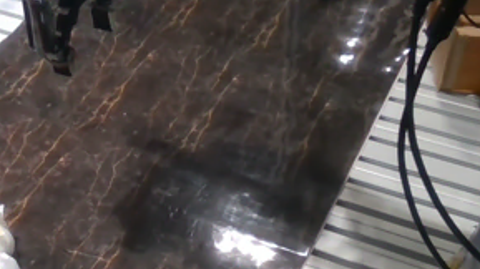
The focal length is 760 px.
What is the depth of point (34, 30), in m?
0.750
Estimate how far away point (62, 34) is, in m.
0.762
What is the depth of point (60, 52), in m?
0.780
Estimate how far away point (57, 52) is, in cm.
77.4
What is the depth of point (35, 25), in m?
0.738
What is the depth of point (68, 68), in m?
0.797
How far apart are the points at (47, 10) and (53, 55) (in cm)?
6.6
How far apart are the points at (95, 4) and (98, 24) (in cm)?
2.6
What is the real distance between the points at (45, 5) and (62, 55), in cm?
7.4
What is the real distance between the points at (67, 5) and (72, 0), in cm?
0.9
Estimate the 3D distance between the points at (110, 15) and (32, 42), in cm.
12.1
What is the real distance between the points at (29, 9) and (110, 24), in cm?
14.0
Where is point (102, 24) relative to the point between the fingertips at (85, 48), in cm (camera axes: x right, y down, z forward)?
1.6, -3.2, 2.2
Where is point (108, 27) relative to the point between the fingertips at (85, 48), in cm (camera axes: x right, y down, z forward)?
2.3, -2.8, 2.1
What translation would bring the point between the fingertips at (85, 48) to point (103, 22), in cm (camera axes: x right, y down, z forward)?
1.8, -3.4, 1.9
